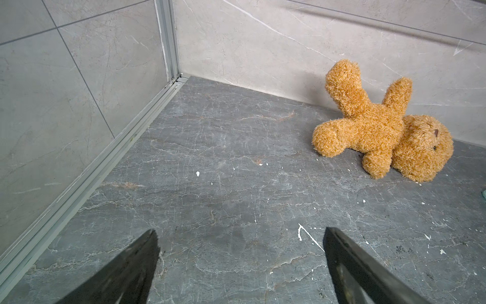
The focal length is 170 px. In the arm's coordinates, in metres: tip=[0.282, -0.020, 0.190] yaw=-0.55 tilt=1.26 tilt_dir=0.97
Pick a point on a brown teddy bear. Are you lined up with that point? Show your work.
Brown teddy bear: pixel (422, 152)
Spot straight below the gripper: (224, 289)
Error right in the picture: about 0.385 m
Error up in the picture: about 0.200 m
Picture right, in the arm's axes = (cos(yaw), sin(yaw)) = (cos(-0.55), sin(-0.55)) = (0.853, -0.523)
Picture up, in the arm's axes = (-sin(yaw), cos(yaw)) = (0.523, 0.853)
Move = error right * picture right + error up * picture up = 0.385 * (0.853, -0.523) + 0.200 * (0.523, 0.853) = (0.433, -0.031) m
Target = tip + move = (0.282, -0.020) + (0.433, -0.031) = (0.715, -0.051) m
Distance to move = sqrt(0.433^2 + (-0.031)^2) = 0.434 m
Lined up (within 0.02 m)? 0.434 >= 0.02, so no
